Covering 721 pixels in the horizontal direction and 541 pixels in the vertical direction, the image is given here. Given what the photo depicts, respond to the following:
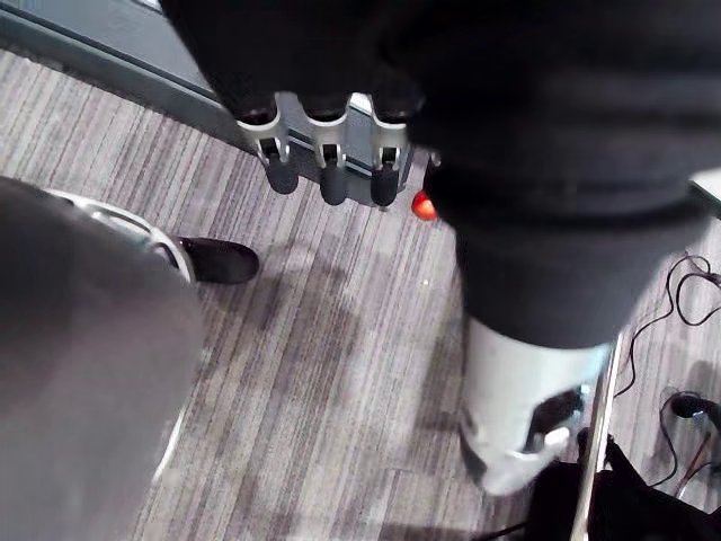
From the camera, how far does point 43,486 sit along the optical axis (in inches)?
4.70

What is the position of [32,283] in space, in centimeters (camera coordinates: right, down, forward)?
(-12.8, 0.1, 12.9)

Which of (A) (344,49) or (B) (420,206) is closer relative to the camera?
(A) (344,49)

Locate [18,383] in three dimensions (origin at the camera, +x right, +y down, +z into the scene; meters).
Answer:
(-0.120, 0.035, 0.115)

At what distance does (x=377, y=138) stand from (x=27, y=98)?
0.605 meters

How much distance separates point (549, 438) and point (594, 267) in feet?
0.181

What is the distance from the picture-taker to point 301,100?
0.121m

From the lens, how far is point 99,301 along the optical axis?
15.6cm

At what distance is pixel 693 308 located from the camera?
0.832 metres

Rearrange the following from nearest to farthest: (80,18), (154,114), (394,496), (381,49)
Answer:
(381,49)
(80,18)
(154,114)
(394,496)

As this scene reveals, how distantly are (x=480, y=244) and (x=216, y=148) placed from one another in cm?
56.9

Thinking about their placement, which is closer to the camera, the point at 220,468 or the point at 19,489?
the point at 19,489

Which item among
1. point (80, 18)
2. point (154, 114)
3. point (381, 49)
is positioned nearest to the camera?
point (381, 49)

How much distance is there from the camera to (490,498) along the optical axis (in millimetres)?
653

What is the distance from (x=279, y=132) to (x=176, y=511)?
596 millimetres

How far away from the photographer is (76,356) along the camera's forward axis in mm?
138

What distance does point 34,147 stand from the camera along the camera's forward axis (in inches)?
18.33

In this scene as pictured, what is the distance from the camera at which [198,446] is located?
51.5 centimetres

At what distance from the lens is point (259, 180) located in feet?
1.806

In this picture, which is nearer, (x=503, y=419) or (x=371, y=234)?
(x=503, y=419)

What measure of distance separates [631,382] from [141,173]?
102.9cm

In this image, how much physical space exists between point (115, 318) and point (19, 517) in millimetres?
79

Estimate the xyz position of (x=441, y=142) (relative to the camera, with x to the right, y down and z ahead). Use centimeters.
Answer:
(1.3, -2.5, 6.3)
